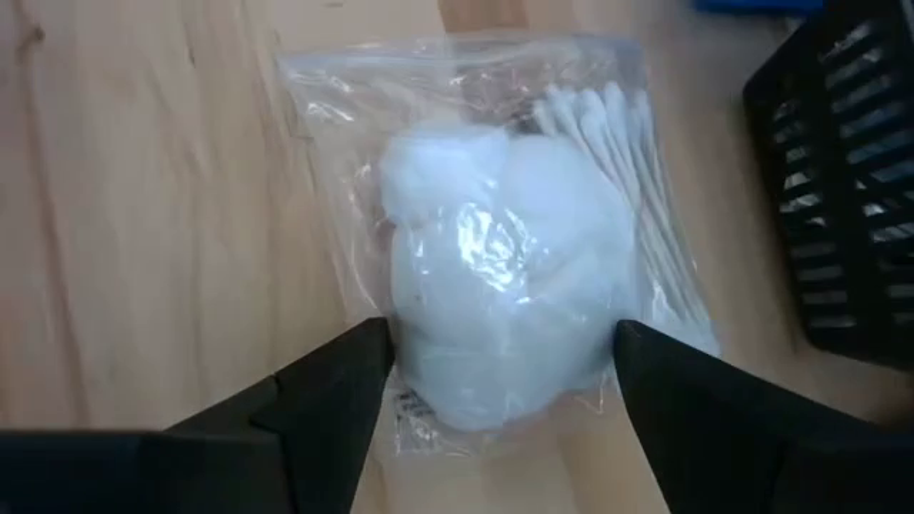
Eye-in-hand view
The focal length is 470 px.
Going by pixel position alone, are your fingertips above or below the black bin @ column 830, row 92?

below

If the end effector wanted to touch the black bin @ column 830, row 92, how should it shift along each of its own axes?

0.090 meters right, 0.054 meters up, 0.037 meters forward

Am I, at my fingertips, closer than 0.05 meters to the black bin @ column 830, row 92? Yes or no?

no

